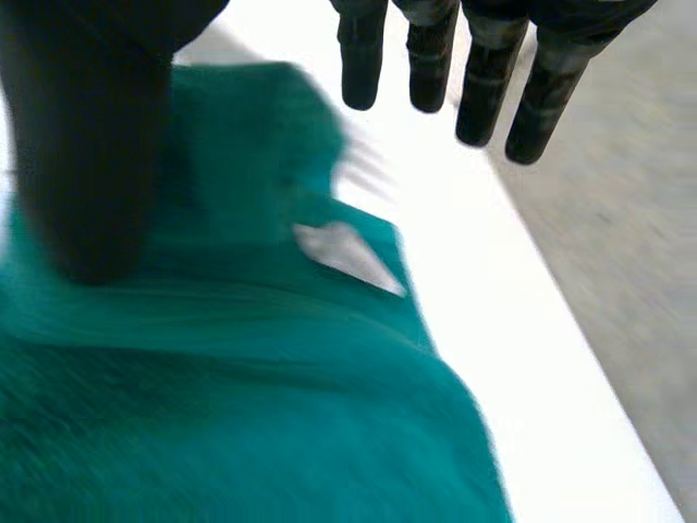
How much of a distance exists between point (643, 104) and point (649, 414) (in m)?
0.424

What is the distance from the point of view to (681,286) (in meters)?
0.523

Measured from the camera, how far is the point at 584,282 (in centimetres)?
60.5

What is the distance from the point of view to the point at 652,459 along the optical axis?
1.628 ft

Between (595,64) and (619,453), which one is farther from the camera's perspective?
(595,64)

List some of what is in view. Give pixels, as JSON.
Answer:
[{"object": "small white label", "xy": [350, 256]}]

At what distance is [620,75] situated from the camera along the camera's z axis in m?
0.641

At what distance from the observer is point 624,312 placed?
1.834ft

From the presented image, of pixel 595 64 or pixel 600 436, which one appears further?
pixel 595 64

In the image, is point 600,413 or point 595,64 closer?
point 600,413

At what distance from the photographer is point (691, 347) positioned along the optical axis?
50.2 centimetres

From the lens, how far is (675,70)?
58.8cm

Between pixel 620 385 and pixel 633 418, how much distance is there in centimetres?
4.1

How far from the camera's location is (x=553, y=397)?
40.2 cm

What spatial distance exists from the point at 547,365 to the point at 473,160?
365 millimetres

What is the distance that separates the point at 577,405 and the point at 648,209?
30.6 centimetres

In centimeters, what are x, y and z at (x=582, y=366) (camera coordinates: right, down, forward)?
(28.3, 13.0, 50.8)

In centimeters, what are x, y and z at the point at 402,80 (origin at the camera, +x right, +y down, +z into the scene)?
(8.8, -27.0, 65.0)
